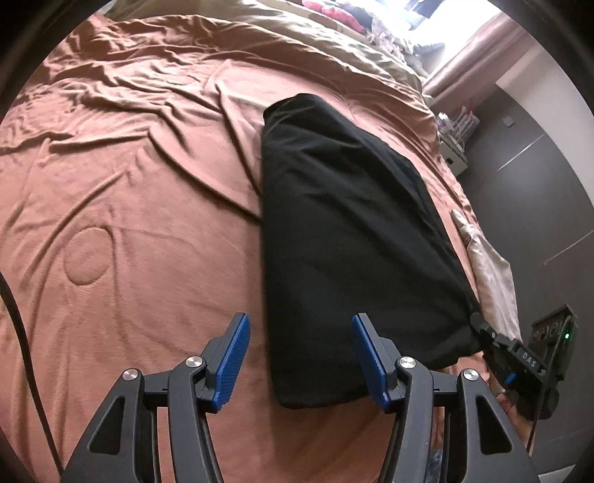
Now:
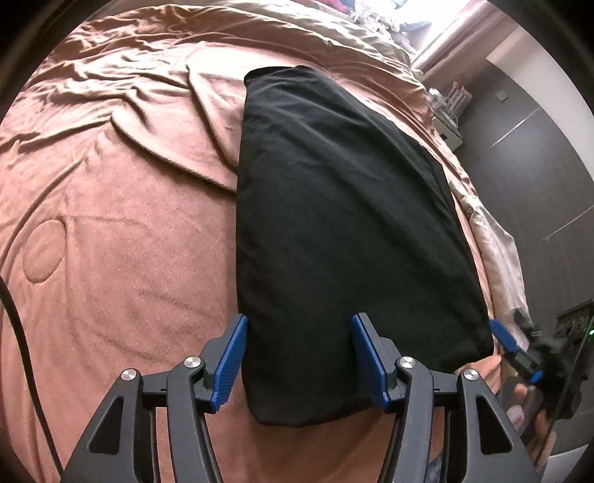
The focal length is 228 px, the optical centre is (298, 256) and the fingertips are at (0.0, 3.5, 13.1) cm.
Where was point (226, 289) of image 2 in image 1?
[262, 304]
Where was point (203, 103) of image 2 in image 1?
[235, 130]
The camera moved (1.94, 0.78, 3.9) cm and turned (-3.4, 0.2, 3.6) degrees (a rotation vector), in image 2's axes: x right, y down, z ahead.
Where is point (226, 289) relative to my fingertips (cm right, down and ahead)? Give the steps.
Same point in image 1: (262, 304)
Lens distortion: small
Corrected for the turn = (262, 304) rotated by (3.4, -0.2, -3.6) degrees = (264, 292)
Parallax in x = 264 - 226 = 38 px
Pixels from centre = 264 - 298 = -34 px
Depth = (focal length * move right - pixels from centre * move ahead) / parallax = (228 * 1.94 - (-34) * 3.9) / 38 = (442.32 - (-132.6)) / 38 = 574.92 / 38 = 15.1 cm
Right of the camera: about -5.0 cm
Down from the camera: about 2.2 cm
From the fingertips = (right, down, depth) - fingertips = (-5.0, 2.2, 15.1) - (0.0, 3.5, 13.1) = (-5.0, -1.3, 2.0) cm
Would closing now pinch that exact spot? no
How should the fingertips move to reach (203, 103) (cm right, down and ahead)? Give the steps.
Same point in image 1: (235, 130)
Lens distortion: too large to triangulate
Estimated depth: about 20.0 cm
Right of the camera: about -10.8 cm
Down from the camera: about -17.6 cm
From the fingertips = (right, down, depth) - fingertips = (-10.8, -17.6, 20.0) - (0.0, 3.5, 13.1) = (-10.8, -21.1, 6.9) cm
Would closing now pinch that exact spot? no
